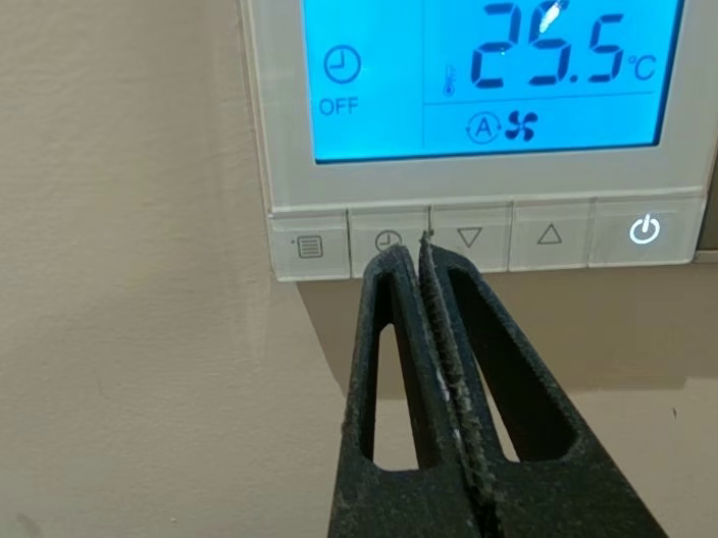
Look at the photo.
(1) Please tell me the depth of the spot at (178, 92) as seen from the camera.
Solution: 130mm
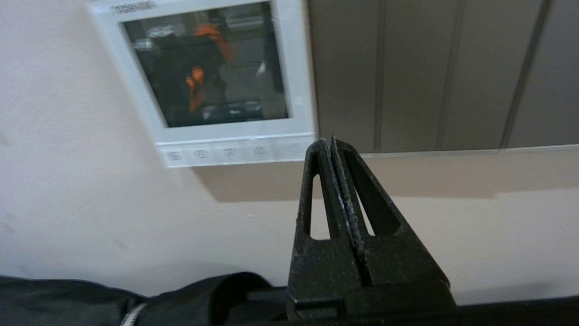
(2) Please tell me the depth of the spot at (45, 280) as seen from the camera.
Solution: 266mm
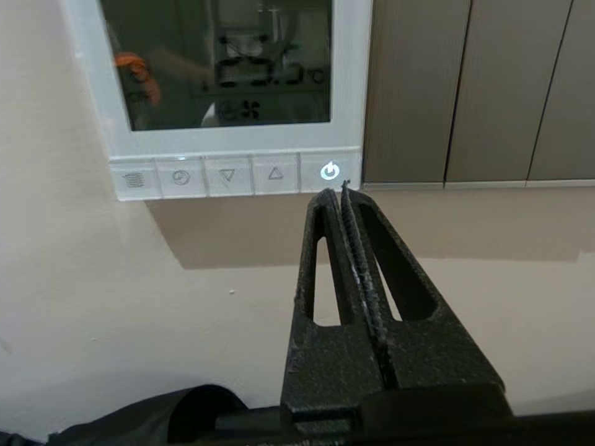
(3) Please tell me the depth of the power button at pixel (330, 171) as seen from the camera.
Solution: 129mm
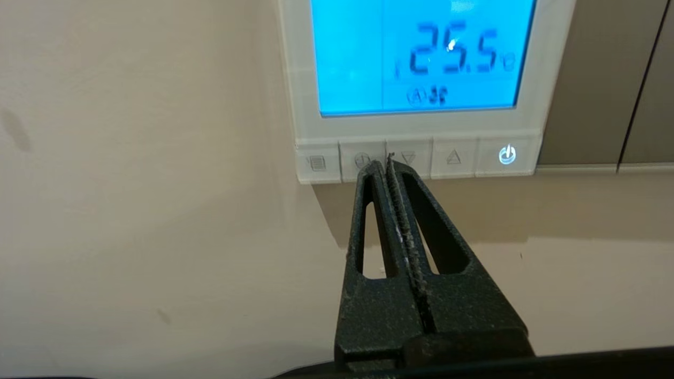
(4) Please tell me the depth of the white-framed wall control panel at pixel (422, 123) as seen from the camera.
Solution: 111mm
